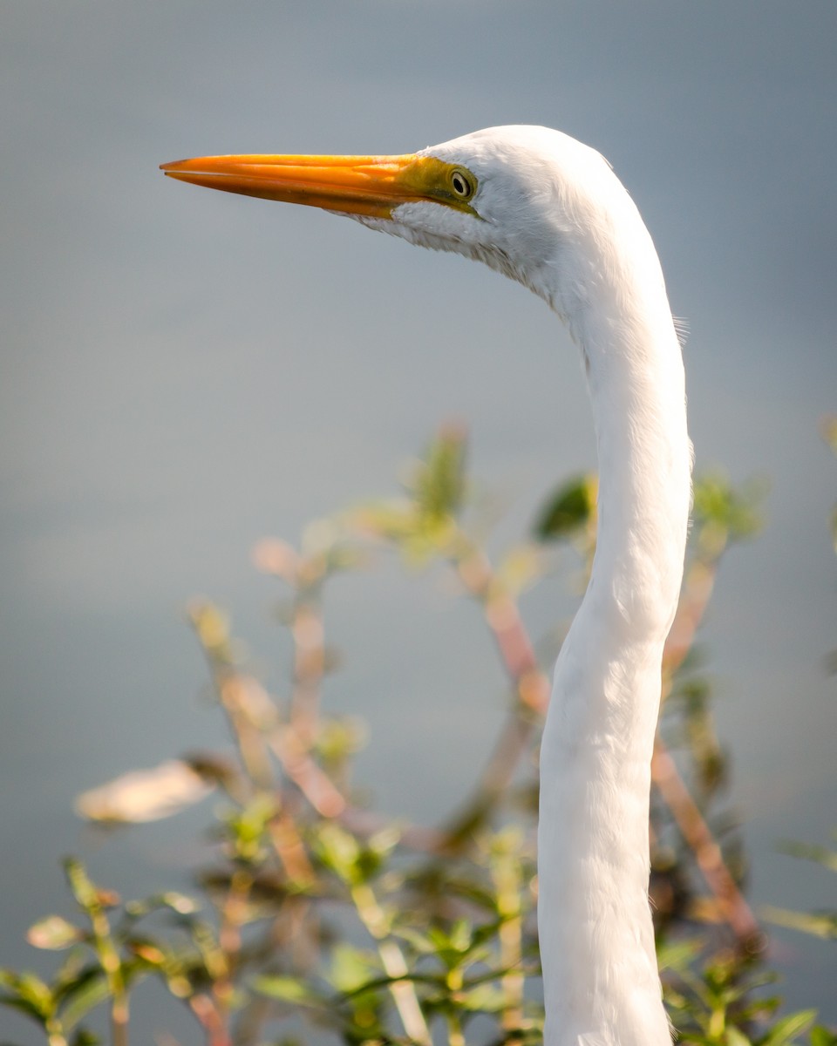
The longest side of the green leaf @ 441,475 is approximately 4.5 centimetres.
The scene depth at the green leaf @ 441,475 is 77.8 centimetres.
